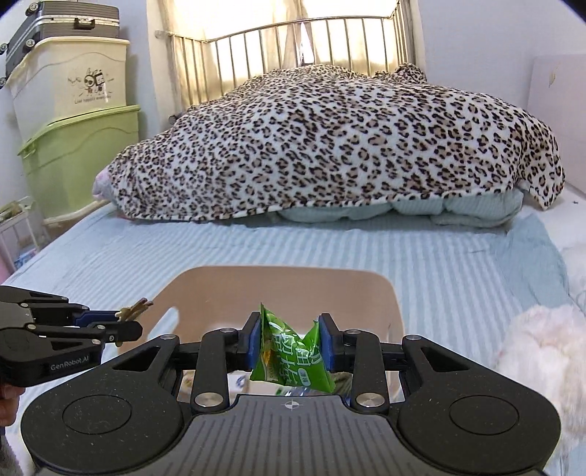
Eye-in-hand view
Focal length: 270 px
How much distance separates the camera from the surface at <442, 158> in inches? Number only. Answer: 20.6
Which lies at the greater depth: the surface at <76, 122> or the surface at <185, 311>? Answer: surface at <76, 122>
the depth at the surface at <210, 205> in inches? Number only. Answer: 29.2
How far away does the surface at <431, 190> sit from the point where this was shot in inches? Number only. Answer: 22.1
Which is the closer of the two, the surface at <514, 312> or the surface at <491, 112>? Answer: surface at <514, 312>
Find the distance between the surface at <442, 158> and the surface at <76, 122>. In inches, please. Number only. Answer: 55.3
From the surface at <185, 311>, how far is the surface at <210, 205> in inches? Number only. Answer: 17.0
